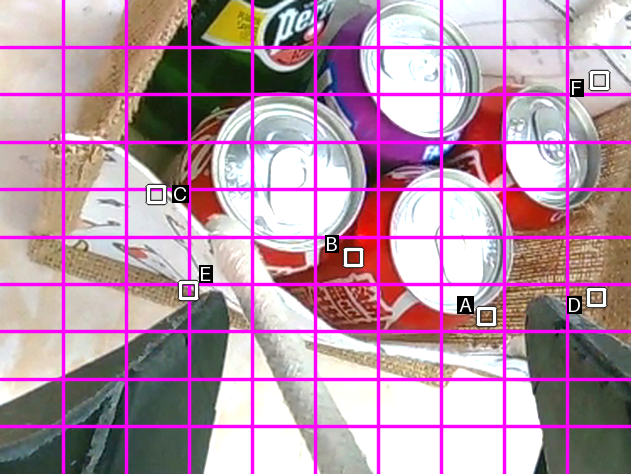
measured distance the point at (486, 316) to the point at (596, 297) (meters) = 0.07
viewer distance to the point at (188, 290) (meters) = 0.31
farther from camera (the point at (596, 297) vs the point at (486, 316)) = point at (486, 316)
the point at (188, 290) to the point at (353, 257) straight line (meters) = 0.10
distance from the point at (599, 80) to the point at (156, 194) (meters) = 0.20
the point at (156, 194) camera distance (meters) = 0.17
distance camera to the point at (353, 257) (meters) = 0.24
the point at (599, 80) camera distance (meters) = 0.27
